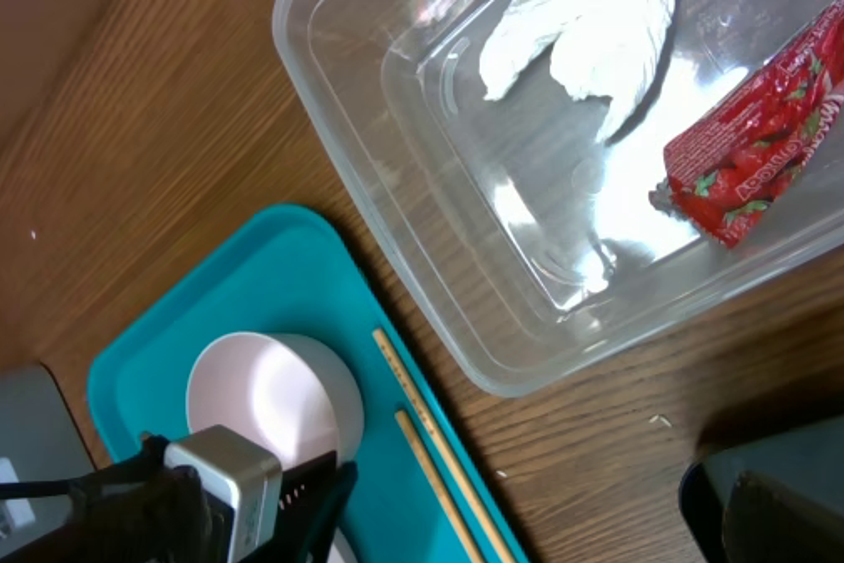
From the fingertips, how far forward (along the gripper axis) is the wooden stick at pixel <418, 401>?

Roughly 8.0 inches ahead of the tips.

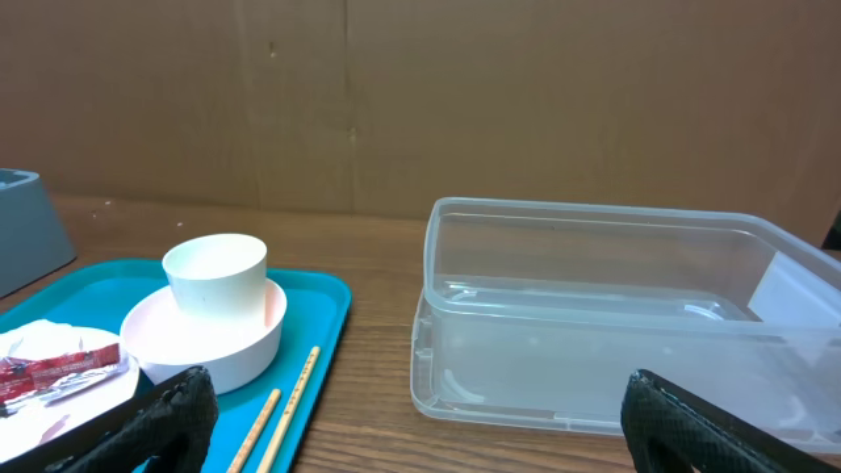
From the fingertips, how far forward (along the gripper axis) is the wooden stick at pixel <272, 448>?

Roughly 4.8 inches ahead of the tips.

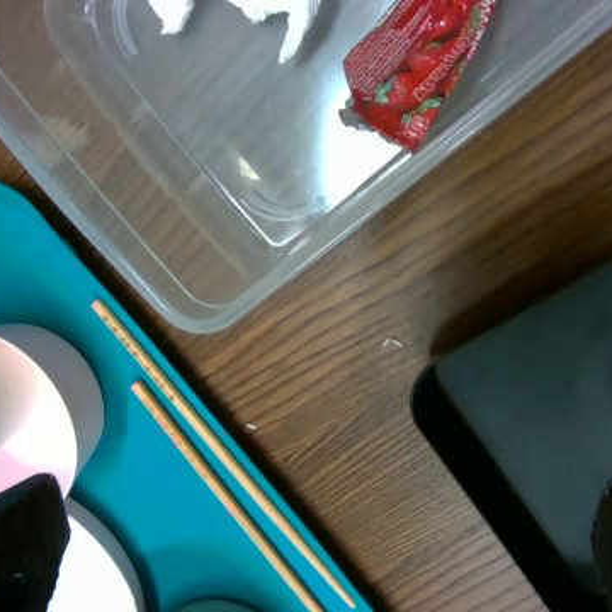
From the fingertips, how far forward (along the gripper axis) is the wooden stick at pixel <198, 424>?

Roughly 7.6 inches ahead of the tips.

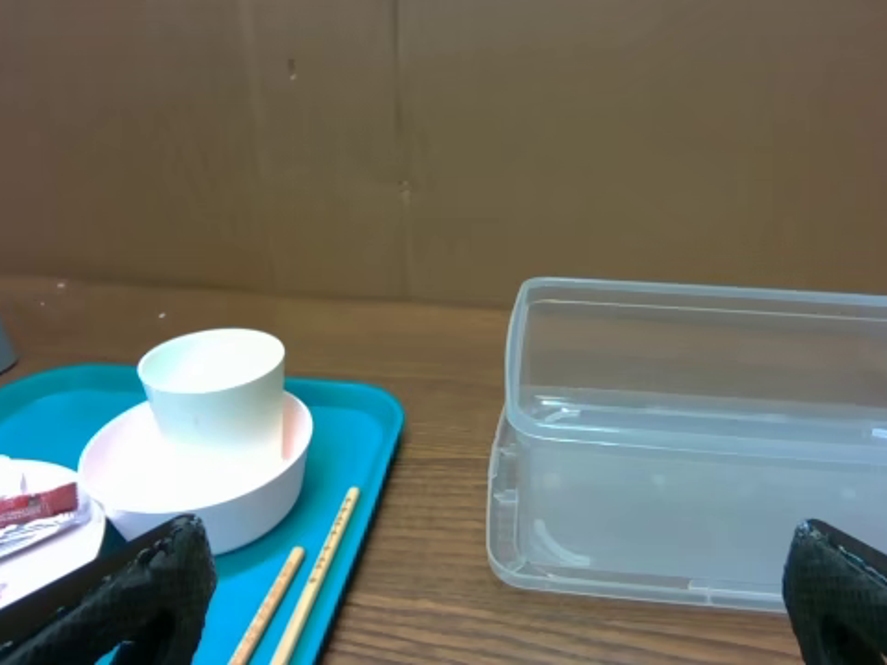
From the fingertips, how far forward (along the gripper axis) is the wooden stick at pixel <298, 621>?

Roughly 5.0 inches ahead of the tips.

